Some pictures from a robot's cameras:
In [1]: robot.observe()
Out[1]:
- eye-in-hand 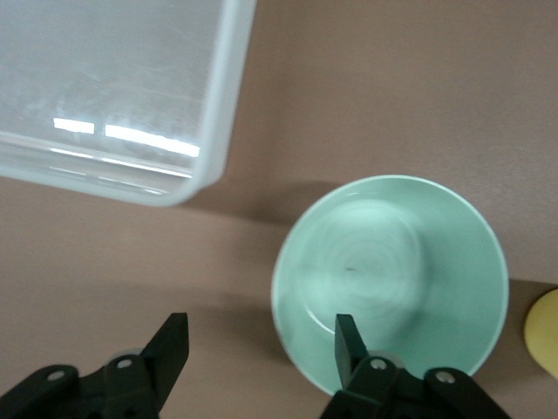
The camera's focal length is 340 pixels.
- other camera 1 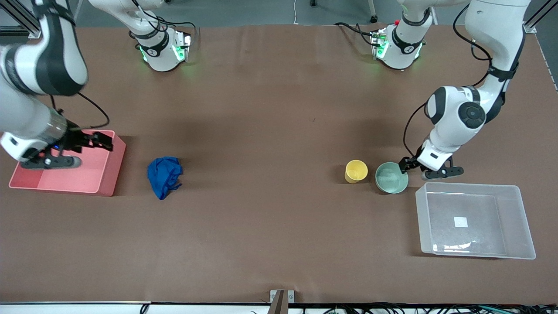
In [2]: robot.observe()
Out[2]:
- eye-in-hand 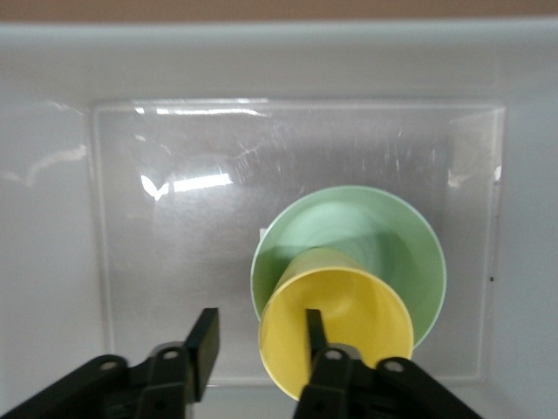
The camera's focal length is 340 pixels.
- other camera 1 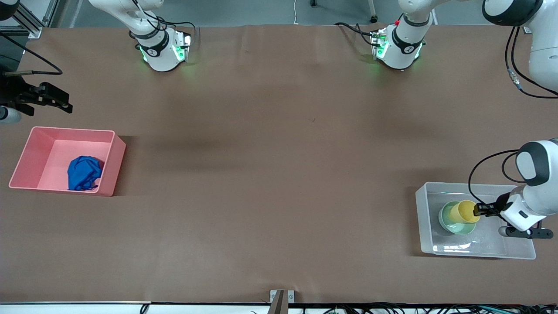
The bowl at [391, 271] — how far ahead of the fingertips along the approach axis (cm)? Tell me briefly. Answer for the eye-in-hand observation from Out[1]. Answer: 5.0 centimeters in the pointing direction.
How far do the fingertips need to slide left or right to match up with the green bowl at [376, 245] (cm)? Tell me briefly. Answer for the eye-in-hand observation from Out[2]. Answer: About 8.0 centimeters right, I think.
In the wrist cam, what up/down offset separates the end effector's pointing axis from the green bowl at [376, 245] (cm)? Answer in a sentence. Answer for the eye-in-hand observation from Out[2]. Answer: The green bowl at [376, 245] is 3.1 centimeters up.
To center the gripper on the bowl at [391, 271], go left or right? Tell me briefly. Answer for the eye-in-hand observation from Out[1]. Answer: Right for the bowl at [391, 271].
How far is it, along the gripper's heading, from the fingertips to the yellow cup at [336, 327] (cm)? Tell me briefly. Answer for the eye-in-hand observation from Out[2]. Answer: 6.8 centimeters.
